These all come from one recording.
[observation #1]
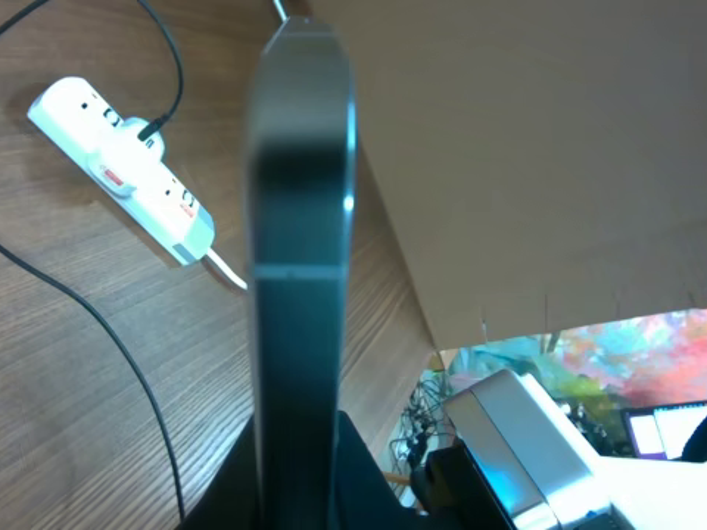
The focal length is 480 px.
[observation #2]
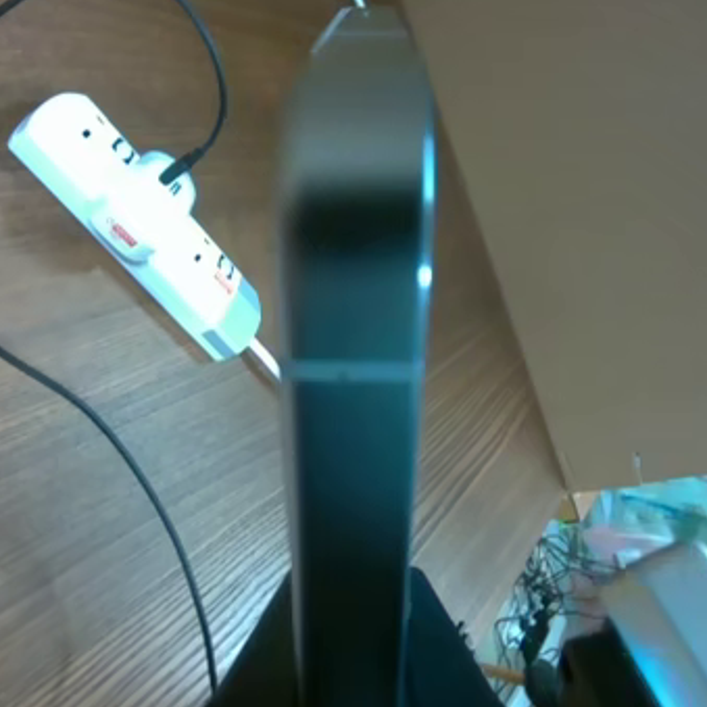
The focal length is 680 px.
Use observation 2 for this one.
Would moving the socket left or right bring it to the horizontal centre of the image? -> right
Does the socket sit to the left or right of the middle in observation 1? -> left
